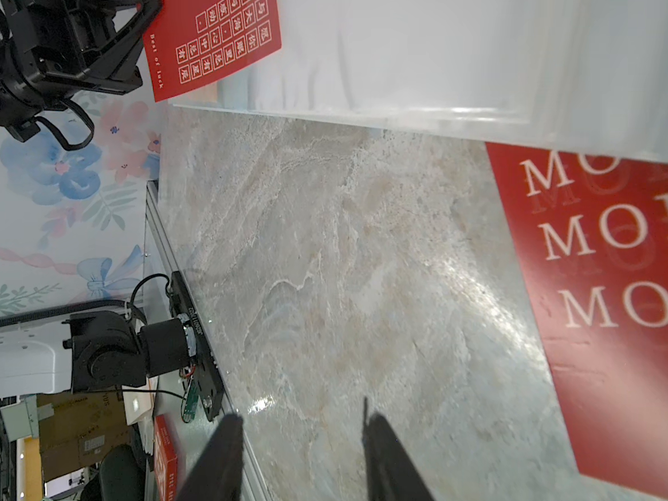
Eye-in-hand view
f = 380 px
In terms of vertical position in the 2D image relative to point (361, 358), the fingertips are further down.
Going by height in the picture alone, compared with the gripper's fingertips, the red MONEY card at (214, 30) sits higher.
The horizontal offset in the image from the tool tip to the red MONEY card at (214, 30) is 73 millimeters left.
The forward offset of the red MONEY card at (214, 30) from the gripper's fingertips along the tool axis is 244 millimeters.
